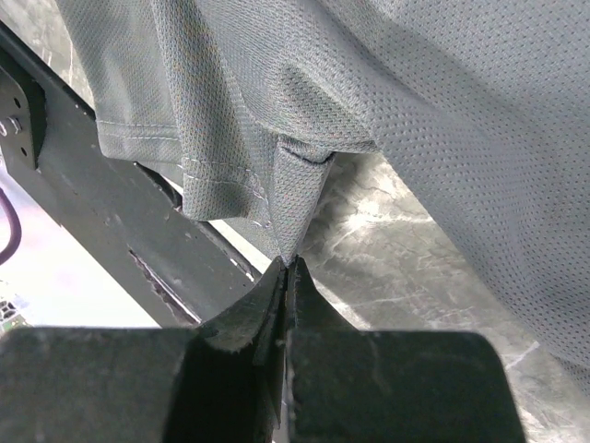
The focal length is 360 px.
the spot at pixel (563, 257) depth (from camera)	9cm
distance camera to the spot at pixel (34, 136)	22cm
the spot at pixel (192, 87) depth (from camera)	12cm
